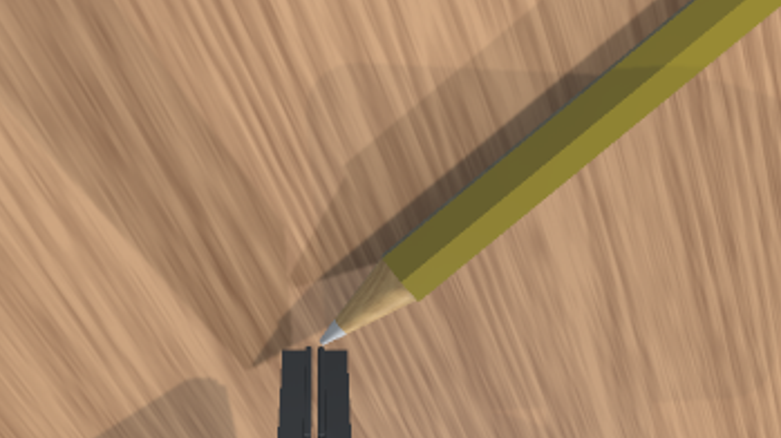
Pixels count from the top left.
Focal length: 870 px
<question>Starting from the current fingertip position, how should the arm move in the gripper frame to reach the pencil in centimeters?</question>
<answer>It's 4.3 cm to the right, 4.3 cm up and 1.3 cm forward.</answer>
<question>gap between jaw tips and the point at (627,336) in centimeters?</question>
<answer>Estimated at 6.0 cm.</answer>
